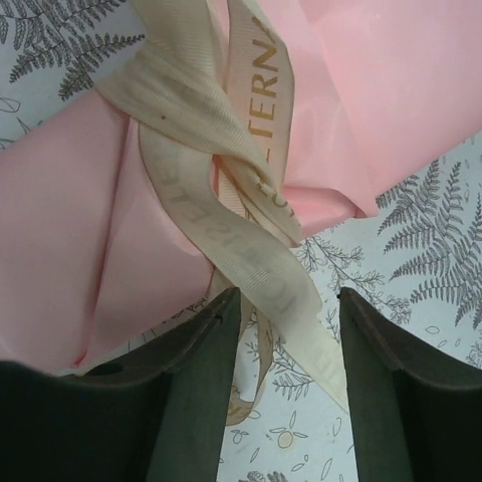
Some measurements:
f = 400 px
Query: Do you know how far the fingertips are from the cream ribbon?
Options: 7 cm | 4 cm
Result: 7 cm
